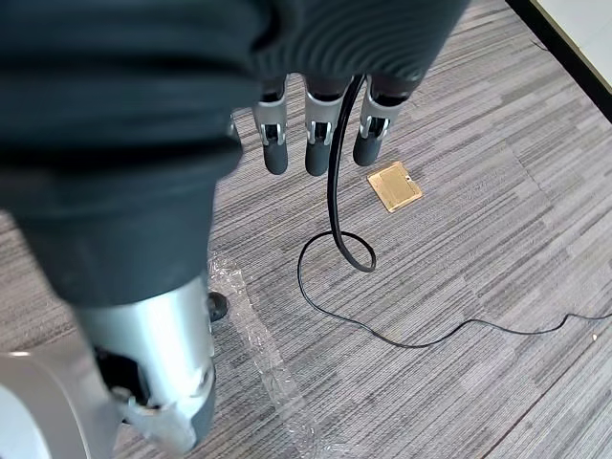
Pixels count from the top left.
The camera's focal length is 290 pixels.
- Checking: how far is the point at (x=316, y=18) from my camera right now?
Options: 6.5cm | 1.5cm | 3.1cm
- 6.5cm
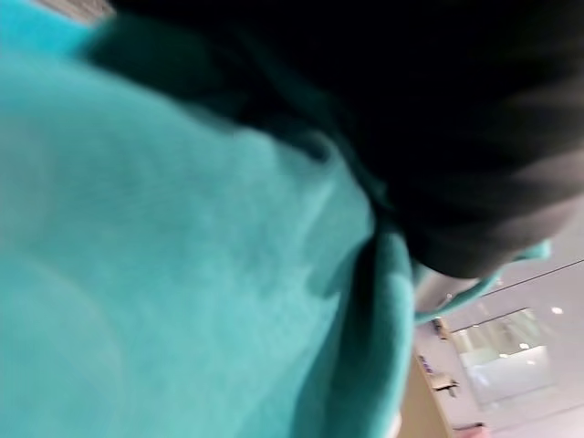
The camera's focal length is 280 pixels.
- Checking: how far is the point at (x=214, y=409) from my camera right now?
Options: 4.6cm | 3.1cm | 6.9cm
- 6.9cm
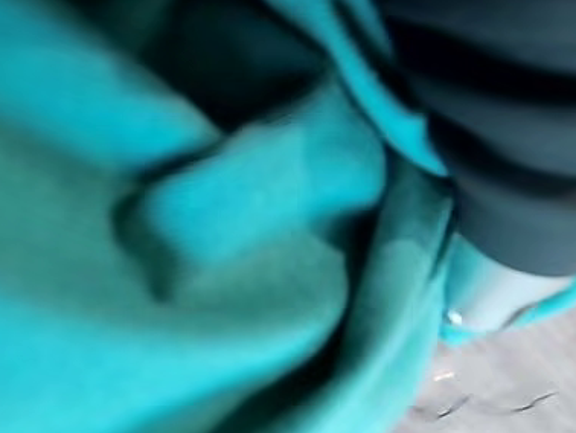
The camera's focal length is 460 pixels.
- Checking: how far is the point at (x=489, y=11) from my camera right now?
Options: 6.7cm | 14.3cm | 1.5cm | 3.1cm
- 6.7cm
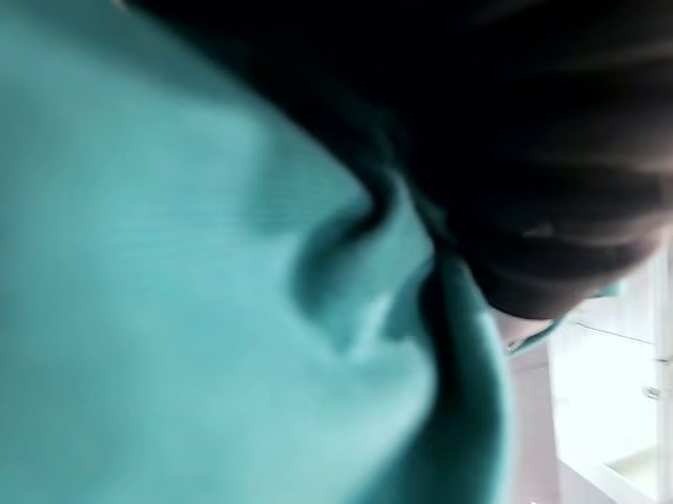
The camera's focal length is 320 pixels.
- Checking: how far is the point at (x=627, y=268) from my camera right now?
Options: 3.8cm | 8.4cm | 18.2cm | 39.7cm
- 8.4cm
